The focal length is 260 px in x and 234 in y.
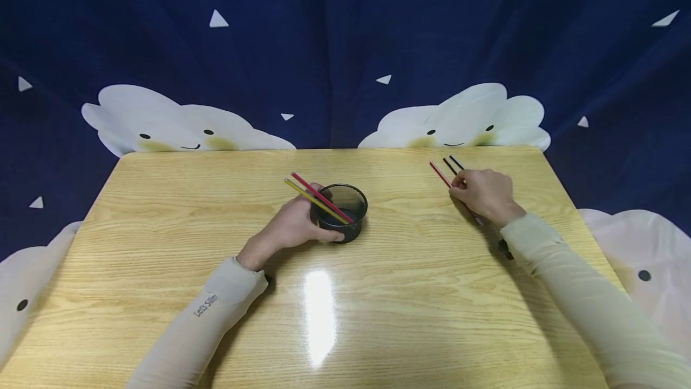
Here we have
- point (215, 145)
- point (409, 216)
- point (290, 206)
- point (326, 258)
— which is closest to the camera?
point (290, 206)

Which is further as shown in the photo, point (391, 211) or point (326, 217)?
point (391, 211)

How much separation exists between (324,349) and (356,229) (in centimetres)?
22.0

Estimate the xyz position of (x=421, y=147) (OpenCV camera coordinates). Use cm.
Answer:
(19.1, -12.4, 62.5)

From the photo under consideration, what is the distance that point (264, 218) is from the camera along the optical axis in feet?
1.67

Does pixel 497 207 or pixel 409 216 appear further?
pixel 409 216

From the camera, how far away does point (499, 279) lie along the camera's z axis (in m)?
0.45

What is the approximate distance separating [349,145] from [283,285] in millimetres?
361

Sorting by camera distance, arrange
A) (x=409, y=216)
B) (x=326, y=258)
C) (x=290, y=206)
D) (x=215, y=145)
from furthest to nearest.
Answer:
(x=215, y=145) → (x=409, y=216) → (x=326, y=258) → (x=290, y=206)

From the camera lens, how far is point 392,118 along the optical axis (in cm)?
52.3

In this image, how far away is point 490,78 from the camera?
1.430ft

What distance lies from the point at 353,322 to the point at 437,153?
43.8 centimetres

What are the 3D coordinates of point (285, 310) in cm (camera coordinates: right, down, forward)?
(-9.3, 21.1, 42.3)

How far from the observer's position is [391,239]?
49.1 cm

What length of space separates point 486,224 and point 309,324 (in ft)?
1.25

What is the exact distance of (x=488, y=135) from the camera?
589 mm

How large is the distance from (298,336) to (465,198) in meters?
0.38

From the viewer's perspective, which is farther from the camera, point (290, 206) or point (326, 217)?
point (326, 217)

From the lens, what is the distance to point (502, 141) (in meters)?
0.61

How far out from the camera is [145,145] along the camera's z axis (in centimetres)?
59.0

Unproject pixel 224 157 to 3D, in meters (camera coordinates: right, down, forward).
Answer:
(-0.274, -0.095, 0.601)

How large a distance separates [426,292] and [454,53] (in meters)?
0.42

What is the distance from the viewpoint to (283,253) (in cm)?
47.5
